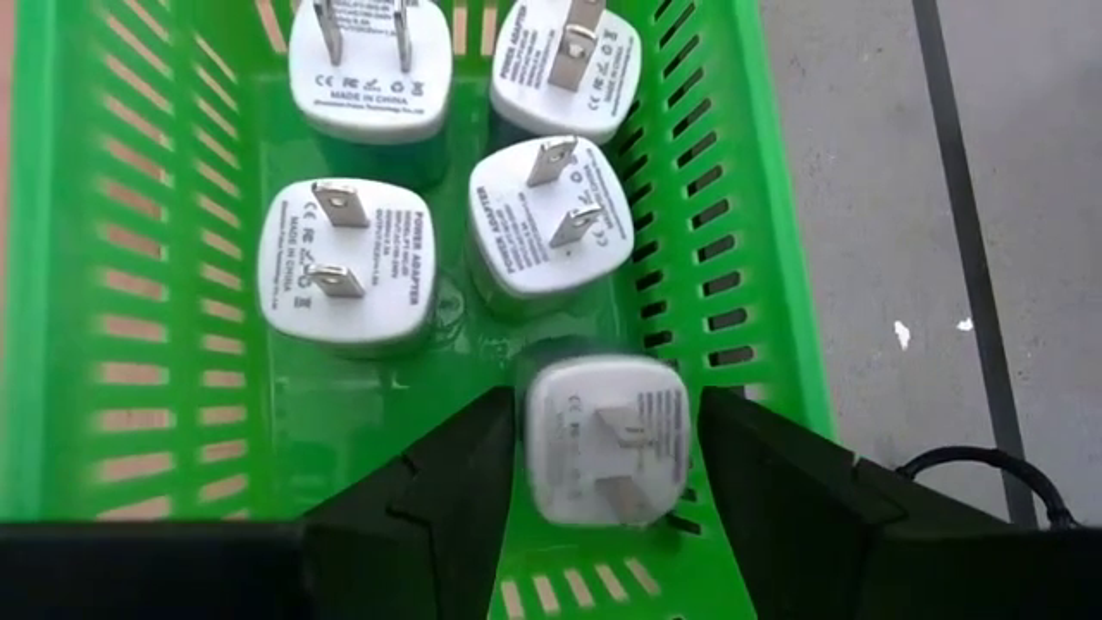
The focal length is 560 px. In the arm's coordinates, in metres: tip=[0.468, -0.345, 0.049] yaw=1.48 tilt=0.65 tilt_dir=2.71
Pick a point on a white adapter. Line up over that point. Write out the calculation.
White adapter: at (606, 436)
Where the gripper would land: (607, 407)
Gap right in the picture ≈ -0.005 m
Gap up in the picture ≈ -0.007 m
Picture right, in the arm's axes = (cos(yaw), sin(yaw)) = (cos(1.48), sin(1.48)) = (0.091, 0.996)
Picture up, in the arm's axes = (-sin(yaw), cos(yaw)) = (-0.996, 0.091)
Move = gap right × picture right + gap up × picture up = -0.005 × (0.091, 0.996) + (-0.007) × (-0.996, 0.091) = (0.007, -0.006) m
Goal = tip + move = (0.468, -0.345) + (0.007, -0.006) = (0.475, -0.351) m
Length of the move = √(0.007² + (-0.006)²) = 0.009 m
Lined up to begin with (within 0.02 m)? 0.009 < 0.02, so yes
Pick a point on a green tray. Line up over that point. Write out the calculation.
Green tray: at (104, 310)
Where the gripper would land: (607, 407)
Gap right in the picture ≈ -0.081 m
Gap up in the picture ≈ 0.011 m
Picture right, in the arm's axes = (cos(yaw), sin(yaw)) = (cos(1.48), sin(1.48)) = (0.091, 0.996)
Picture up, in the arm's axes = (-sin(yaw), cos(yaw)) = (-0.996, 0.091)
Move = gap right × picture right + gap up × picture up = -0.081 × (0.091, 0.996) + 0.011 × (-0.996, 0.091) = (-0.018, -0.080) m
Goal = tip + move = (0.468, -0.345) + (-0.018, -0.080) = (0.450, -0.425) m
Length of the move = √((-0.018)² + (-0.080)²) = 0.082 m
Lined up to begin with (within 0.02 m)? 0.082 ≥ 0.02, so no
